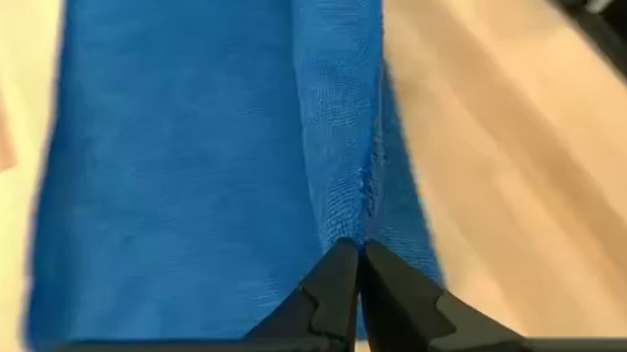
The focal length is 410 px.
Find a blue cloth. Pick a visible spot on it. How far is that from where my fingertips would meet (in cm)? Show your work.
Where the fingertips would meet: pixel (358, 255), depth: about 11.0 cm
Blue cloth: pixel (227, 162), depth: about 19.6 cm
Forward = object depth - fingertip depth = 19.6 - 11.0 = 8.6 cm
Right of the fingertips: about -5.5 cm
Down from the fingertips: about -3.0 cm
Straight-line distance = sqrt(forward^2 + right^2 + down^2) = sqrt(8.6^2 + (-5.5)^2 + (-3.0)^2) = 10.6 cm
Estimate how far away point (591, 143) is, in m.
0.216
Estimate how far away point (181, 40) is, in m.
0.222
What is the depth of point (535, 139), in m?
0.214
